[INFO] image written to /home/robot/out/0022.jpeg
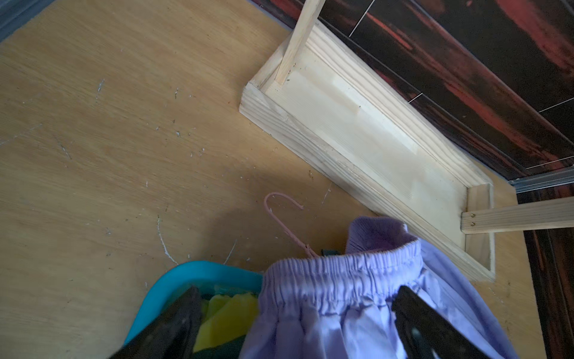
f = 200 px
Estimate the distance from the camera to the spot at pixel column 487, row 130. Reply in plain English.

It's 52.2 cm away.

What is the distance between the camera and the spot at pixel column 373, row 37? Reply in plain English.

About 41.1 cm.

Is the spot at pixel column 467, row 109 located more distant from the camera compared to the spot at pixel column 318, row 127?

yep

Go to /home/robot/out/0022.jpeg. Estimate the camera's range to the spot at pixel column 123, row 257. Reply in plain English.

The camera is 22.0 cm from the spot at pixel column 123, row 257.

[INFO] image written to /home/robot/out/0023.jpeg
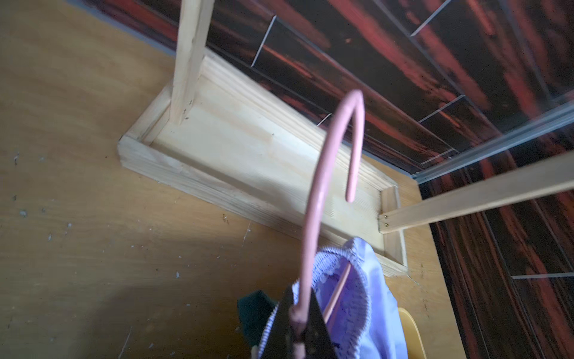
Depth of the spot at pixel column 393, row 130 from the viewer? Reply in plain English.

Roughly 58.0 cm.

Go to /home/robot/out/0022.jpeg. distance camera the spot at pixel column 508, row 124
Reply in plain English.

49.0 cm from the camera.

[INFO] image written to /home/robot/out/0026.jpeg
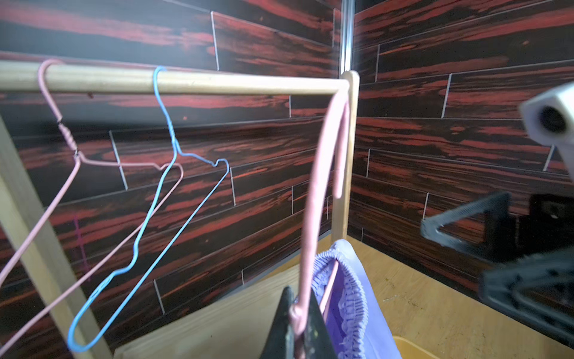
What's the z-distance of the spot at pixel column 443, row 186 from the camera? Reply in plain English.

Approximately 62.8 cm.

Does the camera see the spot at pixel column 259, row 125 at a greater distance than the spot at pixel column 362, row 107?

nope

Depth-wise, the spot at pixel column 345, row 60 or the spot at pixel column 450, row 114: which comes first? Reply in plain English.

The spot at pixel column 450, row 114, I think.

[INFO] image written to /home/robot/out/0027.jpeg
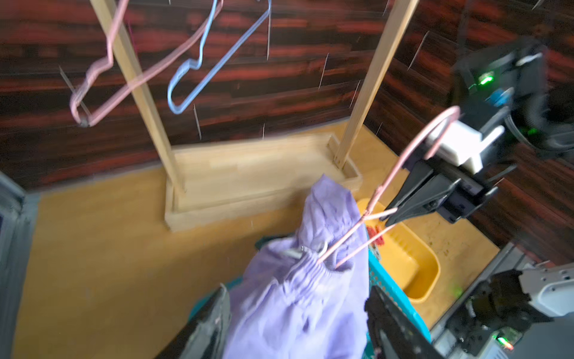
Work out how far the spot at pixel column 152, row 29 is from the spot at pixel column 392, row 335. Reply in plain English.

Roughly 59.3 cm.

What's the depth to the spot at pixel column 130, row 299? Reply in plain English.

Approximately 39.8 cm.

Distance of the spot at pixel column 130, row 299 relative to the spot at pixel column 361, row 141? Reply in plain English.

My estimate is 85.3 cm.

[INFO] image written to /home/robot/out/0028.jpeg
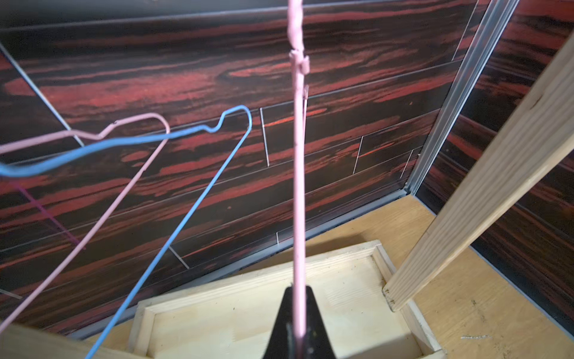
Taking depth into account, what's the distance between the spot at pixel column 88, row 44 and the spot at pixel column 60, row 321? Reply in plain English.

About 49.1 cm.

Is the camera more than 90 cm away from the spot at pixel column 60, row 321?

nope

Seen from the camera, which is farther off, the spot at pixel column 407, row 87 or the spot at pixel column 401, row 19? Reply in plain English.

I think the spot at pixel column 407, row 87.

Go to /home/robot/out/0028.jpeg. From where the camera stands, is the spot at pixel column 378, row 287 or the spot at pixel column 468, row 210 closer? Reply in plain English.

The closer one is the spot at pixel column 468, row 210.

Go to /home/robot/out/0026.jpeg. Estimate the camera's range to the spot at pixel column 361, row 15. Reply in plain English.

The spot at pixel column 361, row 15 sits about 70.3 cm away.

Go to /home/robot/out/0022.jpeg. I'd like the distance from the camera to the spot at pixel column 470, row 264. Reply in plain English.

The camera is 37.3 cm from the spot at pixel column 470, row 264.

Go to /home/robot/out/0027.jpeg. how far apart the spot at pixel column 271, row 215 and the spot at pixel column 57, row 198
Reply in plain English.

It's about 52.7 cm.

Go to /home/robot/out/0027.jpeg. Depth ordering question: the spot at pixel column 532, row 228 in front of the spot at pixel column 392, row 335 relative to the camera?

nope

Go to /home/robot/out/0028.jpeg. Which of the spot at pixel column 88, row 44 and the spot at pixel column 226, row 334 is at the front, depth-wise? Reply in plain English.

The closer one is the spot at pixel column 88, row 44.

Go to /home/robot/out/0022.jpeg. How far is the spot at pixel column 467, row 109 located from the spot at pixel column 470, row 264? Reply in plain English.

About 34.3 cm, straight-line.

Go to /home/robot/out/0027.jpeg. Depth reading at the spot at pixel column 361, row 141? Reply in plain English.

Roughly 85.3 cm.

